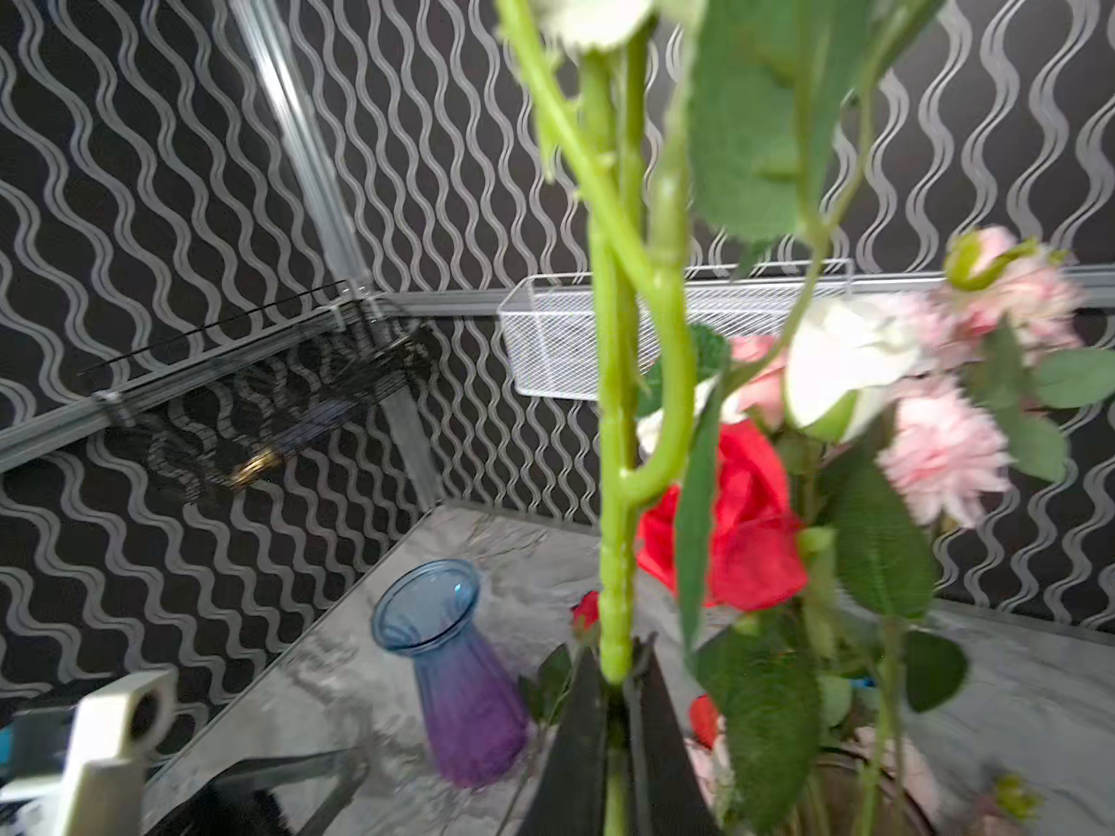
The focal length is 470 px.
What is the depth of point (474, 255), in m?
0.715
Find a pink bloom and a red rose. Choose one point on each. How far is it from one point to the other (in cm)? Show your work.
Pink bloom: at (943, 462), depth ~ 20.5 cm
Red rose: at (758, 576), depth ~ 14.8 cm
Gap across the image ~ 10.3 cm
Depth gap = 20.5 - 14.8 = 5.7 cm
Distance = sqrt(gap across the image**2 + depth gap**2) = sqrt(10.3**2 + 5.7**2) = 11.8 cm
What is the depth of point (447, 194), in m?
0.688
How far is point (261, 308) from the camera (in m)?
0.666
